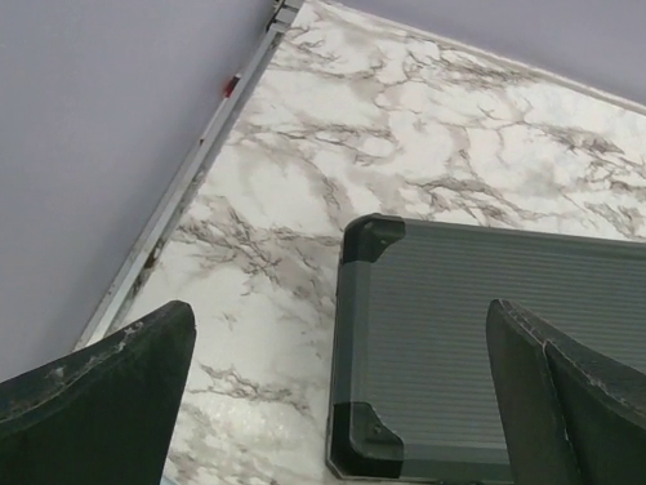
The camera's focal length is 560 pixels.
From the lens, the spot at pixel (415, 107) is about 65 centimetres away.
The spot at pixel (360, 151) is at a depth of 62 centimetres.
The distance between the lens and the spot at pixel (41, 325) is 47 centimetres.
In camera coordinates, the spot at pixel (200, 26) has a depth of 55 centimetres.
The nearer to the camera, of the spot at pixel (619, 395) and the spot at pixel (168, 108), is the spot at pixel (619, 395).
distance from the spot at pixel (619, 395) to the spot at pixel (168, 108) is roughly 53 centimetres
